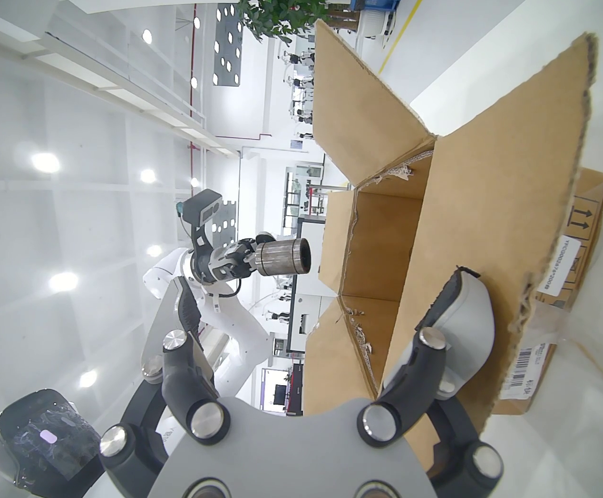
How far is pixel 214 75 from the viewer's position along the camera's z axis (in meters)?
4.696

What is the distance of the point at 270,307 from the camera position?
5207 mm

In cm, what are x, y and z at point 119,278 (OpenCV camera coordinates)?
(-302.4, 53.0, 372.0)

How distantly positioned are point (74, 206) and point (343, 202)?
4.054 metres

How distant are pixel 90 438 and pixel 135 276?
438.8 cm

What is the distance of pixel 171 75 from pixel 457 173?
5.465 metres

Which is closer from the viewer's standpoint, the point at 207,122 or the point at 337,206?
the point at 337,206

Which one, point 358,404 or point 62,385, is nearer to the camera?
point 358,404

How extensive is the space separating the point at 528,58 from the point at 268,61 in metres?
5.579

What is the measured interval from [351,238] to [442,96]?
36.2cm

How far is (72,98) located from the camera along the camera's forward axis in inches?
108.29

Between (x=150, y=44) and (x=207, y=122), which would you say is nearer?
(x=150, y=44)

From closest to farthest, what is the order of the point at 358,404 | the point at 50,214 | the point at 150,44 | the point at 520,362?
the point at 358,404 < the point at 520,362 < the point at 50,214 < the point at 150,44

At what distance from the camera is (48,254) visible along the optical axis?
2.712m

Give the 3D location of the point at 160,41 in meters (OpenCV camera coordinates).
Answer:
(-2.377, -3.491, 3.667)

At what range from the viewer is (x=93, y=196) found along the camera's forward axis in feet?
10.541

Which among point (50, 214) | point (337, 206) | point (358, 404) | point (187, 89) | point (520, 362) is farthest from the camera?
point (187, 89)

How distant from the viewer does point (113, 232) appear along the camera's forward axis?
3.565 meters

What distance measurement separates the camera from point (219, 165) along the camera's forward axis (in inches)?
208.37

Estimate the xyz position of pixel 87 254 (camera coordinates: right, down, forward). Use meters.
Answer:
(-3.103, 0.099, 3.203)

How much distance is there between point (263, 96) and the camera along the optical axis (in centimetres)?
473.0

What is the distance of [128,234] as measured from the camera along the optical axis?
3.811 m

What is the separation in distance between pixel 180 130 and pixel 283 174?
6.985 feet
